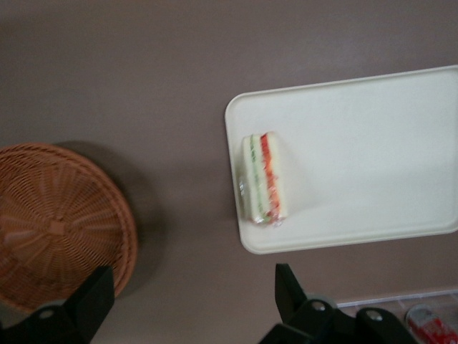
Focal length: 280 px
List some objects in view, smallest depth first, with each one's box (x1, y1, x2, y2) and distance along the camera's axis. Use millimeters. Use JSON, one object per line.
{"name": "wrapped sandwich", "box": [240, 132, 287, 225], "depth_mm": 390}
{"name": "white rectangular tray", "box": [225, 66, 458, 254], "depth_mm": 449}
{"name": "brown wicker basket", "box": [0, 143, 137, 312], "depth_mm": 468}
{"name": "red soda can", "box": [406, 305, 458, 344], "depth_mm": 475}

